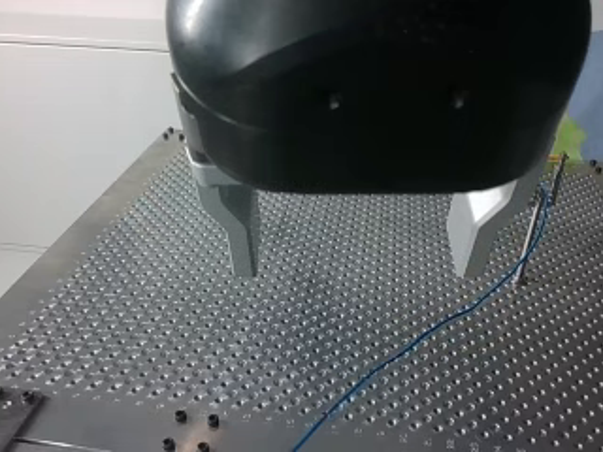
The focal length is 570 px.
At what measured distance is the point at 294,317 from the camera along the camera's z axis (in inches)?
24.78

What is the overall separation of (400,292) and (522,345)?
14.6 cm

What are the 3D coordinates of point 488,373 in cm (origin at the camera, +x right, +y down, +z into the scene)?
(18.5, 14.6, 56.0)

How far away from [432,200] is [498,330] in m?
0.30

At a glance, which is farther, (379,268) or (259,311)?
(379,268)

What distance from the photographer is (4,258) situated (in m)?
1.95

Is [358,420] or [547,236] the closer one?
[358,420]

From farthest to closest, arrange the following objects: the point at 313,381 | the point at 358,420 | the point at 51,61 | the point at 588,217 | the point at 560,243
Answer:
the point at 51,61 > the point at 588,217 > the point at 560,243 > the point at 313,381 > the point at 358,420

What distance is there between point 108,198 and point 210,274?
258 mm

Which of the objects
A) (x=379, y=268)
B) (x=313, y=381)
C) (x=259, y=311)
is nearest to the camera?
(x=313, y=381)

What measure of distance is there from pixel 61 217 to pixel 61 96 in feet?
1.36

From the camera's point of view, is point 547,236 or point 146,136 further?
point 146,136

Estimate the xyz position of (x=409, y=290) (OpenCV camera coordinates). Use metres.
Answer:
(0.129, 0.077, 0.677)

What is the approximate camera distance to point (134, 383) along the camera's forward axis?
542 millimetres

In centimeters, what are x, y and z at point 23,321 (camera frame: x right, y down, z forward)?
(-29.7, 10.2, 61.7)

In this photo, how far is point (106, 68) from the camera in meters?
1.57

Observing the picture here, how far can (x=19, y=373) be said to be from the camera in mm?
551

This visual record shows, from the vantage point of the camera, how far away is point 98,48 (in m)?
1.55

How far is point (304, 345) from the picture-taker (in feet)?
1.94

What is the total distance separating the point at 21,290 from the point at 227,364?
27.3 centimetres

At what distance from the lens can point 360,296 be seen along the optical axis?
2.182ft

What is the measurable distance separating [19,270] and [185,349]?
153.8cm

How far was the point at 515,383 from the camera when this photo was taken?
1.799 ft
